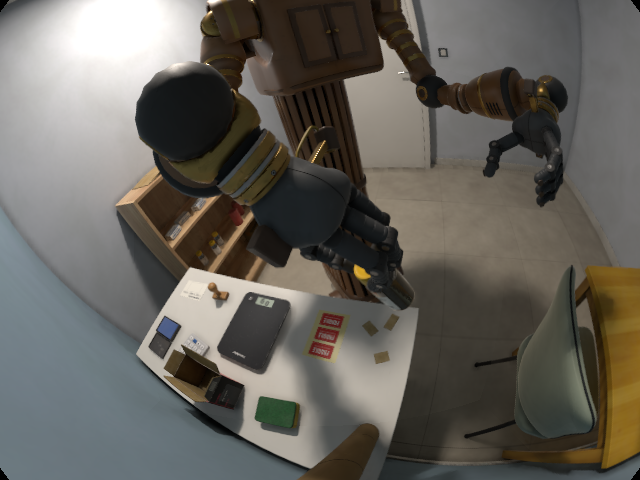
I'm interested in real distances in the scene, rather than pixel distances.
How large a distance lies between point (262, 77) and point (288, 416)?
89.3 cm

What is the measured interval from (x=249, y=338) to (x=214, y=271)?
868 mm

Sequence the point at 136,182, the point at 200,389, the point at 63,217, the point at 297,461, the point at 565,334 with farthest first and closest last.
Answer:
the point at 136,182
the point at 63,217
the point at 200,389
the point at 297,461
the point at 565,334

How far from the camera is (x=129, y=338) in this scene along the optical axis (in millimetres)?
963

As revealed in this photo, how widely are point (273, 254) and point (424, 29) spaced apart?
2.35 metres

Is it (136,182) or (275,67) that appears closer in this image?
(275,67)

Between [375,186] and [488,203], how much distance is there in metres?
1.09

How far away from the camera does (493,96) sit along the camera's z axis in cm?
32.0

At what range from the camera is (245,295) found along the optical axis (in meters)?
0.71

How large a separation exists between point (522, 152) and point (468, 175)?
2.413 feet

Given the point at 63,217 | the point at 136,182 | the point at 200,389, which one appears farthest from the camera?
the point at 136,182

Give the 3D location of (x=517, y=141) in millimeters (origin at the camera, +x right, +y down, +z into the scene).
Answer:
(322, -160, 267)

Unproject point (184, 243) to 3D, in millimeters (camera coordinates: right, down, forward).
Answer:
(-916, 24, 1423)

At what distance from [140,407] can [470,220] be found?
6.825ft

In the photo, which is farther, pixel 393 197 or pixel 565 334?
pixel 393 197

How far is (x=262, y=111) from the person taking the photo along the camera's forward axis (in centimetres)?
207.2

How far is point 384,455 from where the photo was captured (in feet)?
1.08

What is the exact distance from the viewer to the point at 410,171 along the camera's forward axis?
2.28 m

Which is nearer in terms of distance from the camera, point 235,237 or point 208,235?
point 235,237

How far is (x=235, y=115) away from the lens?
0.488 ft

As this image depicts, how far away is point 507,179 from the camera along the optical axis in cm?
181.8

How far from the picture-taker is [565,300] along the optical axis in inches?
11.59

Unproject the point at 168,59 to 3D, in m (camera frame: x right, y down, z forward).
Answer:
(-1.032, -1.230, 1.042)
